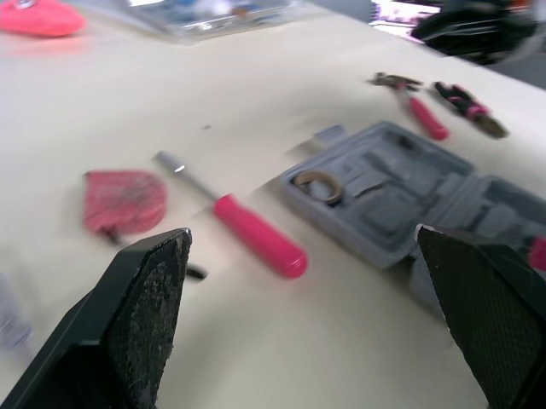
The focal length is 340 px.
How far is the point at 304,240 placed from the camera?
25.0 centimetres

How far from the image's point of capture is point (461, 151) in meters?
0.406

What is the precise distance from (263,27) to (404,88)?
0.319 metres

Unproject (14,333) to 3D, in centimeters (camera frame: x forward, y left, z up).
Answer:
(17.0, 13.5, -6.4)

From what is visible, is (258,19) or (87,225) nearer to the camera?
(87,225)

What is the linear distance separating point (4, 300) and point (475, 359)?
223 mm

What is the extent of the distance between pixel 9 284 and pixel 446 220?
311 millimetres

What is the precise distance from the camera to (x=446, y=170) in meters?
0.340

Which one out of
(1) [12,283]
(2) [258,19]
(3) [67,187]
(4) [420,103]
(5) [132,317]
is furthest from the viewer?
(2) [258,19]

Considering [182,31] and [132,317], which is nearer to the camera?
[132,317]

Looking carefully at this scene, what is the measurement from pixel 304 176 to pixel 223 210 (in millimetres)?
81

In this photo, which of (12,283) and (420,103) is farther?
(420,103)

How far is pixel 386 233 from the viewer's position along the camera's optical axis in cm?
25.8

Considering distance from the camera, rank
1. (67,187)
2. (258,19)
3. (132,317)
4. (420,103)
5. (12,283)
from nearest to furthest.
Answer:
1. (132,317)
2. (12,283)
3. (67,187)
4. (420,103)
5. (258,19)

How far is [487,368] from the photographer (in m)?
0.071

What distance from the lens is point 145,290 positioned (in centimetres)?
6.8

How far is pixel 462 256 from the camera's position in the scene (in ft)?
0.261

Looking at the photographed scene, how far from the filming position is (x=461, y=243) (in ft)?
0.260

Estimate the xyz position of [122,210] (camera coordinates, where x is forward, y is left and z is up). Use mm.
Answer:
(228, 105, -2)

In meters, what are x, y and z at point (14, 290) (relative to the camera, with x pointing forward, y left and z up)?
(0.187, 0.148, -0.046)

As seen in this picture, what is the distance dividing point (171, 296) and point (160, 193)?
174 mm

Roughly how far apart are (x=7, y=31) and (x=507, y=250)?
632 millimetres

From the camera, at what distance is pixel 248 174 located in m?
0.299
